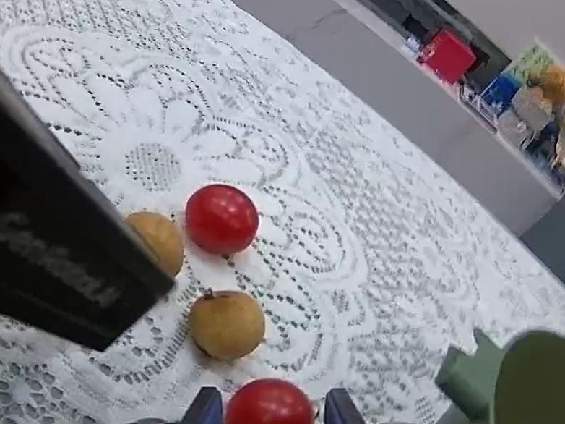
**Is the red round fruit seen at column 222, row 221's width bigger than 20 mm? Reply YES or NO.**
YES

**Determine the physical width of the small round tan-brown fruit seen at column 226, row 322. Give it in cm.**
2.8 cm

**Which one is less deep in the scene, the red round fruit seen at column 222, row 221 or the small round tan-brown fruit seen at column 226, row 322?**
the small round tan-brown fruit

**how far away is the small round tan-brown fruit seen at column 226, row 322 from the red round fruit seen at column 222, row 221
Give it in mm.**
54 mm

